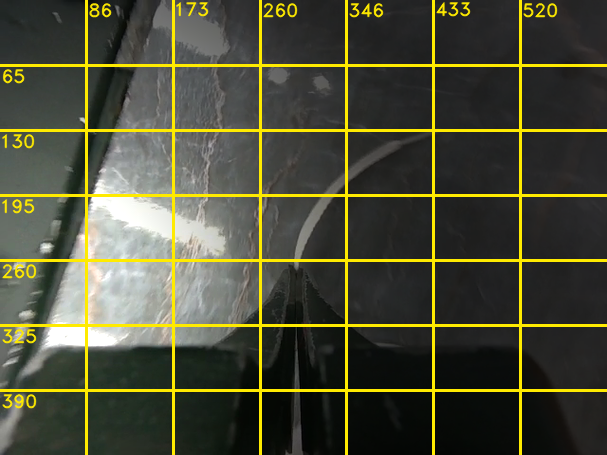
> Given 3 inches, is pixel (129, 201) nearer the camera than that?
No
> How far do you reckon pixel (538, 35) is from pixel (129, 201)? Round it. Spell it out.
Seven inches
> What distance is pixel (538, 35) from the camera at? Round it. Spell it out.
Six inches
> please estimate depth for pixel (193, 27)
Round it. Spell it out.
Five inches
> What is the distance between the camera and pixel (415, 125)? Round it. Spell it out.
Six inches
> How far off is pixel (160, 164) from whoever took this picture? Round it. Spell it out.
Six inches
